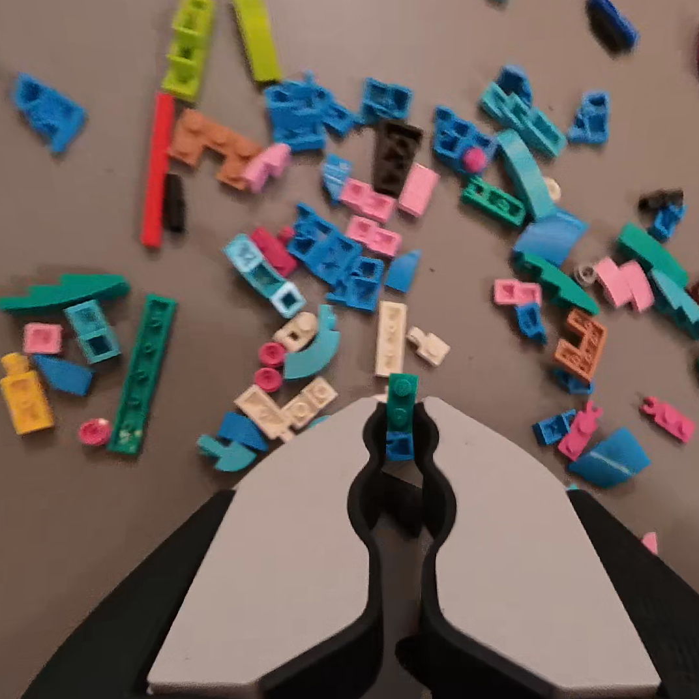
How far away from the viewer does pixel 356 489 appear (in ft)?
0.306

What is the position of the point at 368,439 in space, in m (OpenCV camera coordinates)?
(0.005, 0.020, 0.108)

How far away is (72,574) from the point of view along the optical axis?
152 mm

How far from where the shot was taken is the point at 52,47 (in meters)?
0.186

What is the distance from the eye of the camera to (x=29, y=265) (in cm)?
17.0

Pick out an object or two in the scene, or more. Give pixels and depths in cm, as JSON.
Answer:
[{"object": "loose bricks", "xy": [354, 245], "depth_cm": 17.7}, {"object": "small teal plate", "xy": [401, 394], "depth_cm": 14.0}]

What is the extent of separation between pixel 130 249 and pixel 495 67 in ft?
0.461

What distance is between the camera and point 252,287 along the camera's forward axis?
0.176 metres

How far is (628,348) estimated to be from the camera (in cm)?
18.6

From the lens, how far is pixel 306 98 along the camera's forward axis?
190mm

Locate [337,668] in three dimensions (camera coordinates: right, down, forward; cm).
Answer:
(-0.1, 4.2, 6.3)

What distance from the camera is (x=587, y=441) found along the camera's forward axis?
17.3cm
